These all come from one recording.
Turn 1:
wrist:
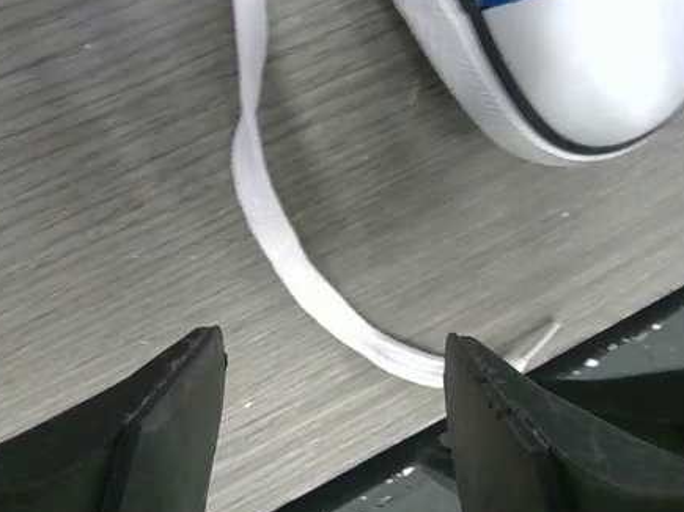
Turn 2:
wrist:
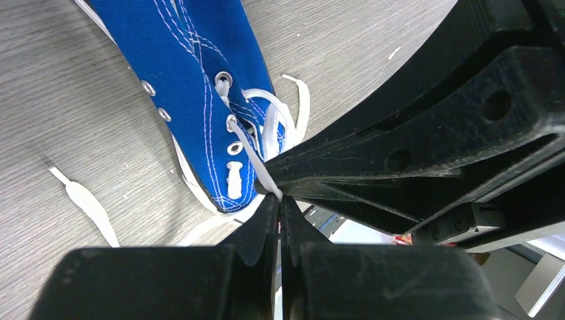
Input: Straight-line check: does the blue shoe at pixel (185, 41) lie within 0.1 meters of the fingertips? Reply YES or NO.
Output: YES.
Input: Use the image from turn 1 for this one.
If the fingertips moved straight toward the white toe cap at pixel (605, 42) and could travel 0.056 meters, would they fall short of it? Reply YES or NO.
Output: YES.
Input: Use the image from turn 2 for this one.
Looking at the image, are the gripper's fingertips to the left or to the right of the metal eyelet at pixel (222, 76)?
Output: right
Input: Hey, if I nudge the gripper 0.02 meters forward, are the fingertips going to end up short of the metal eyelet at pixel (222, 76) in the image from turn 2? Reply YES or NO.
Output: YES.
